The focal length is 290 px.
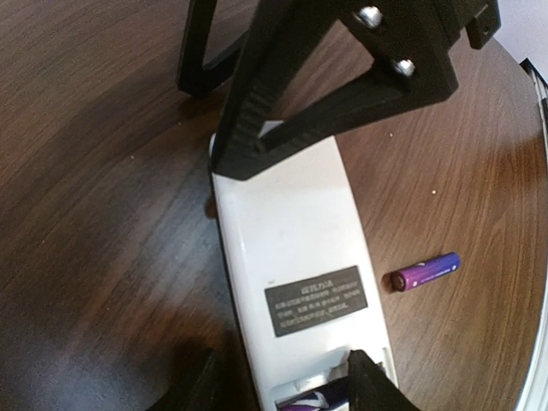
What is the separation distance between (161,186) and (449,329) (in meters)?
0.160

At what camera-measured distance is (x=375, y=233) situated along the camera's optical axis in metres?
0.133

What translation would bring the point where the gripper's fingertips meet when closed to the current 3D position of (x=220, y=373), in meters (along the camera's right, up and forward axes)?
(-0.024, -0.007, 0.002)

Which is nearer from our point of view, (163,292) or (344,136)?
(163,292)

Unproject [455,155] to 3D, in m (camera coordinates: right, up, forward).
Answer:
(0.123, 0.041, 0.174)

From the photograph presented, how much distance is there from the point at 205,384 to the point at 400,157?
0.148 metres

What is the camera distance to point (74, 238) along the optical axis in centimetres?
9.4

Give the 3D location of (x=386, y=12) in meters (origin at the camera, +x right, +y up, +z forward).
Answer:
(0.023, 0.045, 0.050)

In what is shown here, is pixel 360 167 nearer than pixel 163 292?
No

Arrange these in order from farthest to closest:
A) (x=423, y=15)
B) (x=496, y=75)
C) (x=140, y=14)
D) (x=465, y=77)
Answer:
(x=496, y=75) > (x=465, y=77) > (x=140, y=14) > (x=423, y=15)

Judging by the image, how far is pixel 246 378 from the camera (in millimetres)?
97

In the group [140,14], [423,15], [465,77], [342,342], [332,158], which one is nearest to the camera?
[423,15]

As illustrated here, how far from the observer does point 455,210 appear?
0.513 feet

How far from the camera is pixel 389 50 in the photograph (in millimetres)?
62

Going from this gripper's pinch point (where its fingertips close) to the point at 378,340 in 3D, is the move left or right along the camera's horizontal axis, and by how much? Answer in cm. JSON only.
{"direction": "right", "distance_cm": 3.6}

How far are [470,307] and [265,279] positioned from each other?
0.422ft

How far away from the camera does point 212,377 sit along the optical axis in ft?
0.286

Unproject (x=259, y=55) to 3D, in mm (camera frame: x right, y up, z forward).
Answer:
(-5, 36, 58)

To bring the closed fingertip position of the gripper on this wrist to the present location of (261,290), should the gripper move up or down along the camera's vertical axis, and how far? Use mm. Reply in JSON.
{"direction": "up", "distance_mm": 28}

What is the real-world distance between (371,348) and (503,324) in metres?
0.126

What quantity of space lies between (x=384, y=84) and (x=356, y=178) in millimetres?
66

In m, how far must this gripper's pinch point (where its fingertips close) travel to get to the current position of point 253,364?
0.013

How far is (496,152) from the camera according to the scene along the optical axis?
19.7cm

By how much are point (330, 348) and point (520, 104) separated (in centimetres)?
39.0

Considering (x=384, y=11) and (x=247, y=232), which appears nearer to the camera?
(x=384, y=11)

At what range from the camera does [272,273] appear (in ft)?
0.311

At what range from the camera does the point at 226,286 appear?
107mm
